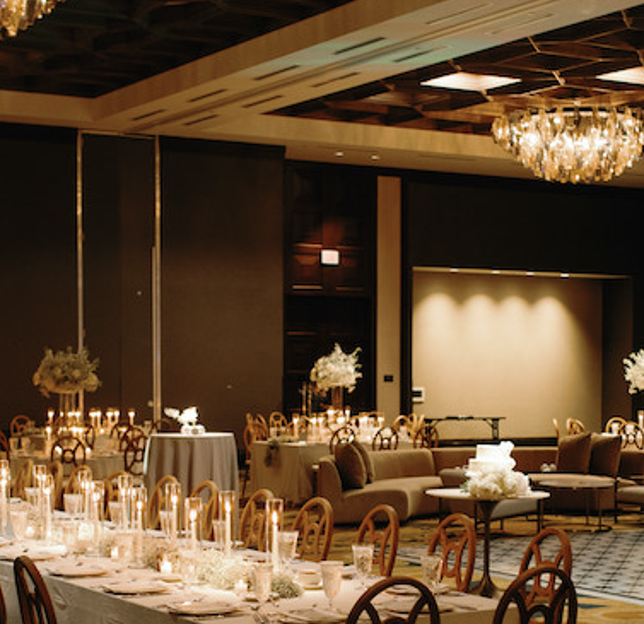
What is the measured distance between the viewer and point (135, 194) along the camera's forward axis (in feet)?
55.5

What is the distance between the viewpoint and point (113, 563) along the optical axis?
6102 mm

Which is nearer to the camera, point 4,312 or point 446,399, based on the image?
point 4,312

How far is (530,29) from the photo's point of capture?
36.2 ft

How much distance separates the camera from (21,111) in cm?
1585

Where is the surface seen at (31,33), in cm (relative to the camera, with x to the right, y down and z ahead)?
(-273, -261, 1323)

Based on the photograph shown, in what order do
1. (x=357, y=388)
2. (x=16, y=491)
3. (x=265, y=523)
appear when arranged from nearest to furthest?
(x=265, y=523)
(x=16, y=491)
(x=357, y=388)

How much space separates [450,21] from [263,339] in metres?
7.45

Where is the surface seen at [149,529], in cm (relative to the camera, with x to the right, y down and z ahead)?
(-97, 122, 769)

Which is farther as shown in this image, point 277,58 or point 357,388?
point 357,388

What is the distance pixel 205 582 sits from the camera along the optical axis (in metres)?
5.45

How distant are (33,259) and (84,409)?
1893mm

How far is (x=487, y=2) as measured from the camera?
10304 mm

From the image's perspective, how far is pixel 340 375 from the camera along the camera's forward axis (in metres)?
17.0

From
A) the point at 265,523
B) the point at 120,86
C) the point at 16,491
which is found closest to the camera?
the point at 265,523

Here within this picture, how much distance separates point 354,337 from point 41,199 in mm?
5234

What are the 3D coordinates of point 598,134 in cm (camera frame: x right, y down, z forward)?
(281, -180, 1394)

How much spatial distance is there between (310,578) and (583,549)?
6.75 meters

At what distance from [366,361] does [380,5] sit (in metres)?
8.87

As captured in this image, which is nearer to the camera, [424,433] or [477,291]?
[424,433]

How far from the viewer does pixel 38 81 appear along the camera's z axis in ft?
51.1

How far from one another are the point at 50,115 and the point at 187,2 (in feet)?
15.1

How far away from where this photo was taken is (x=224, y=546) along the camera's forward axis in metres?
5.75
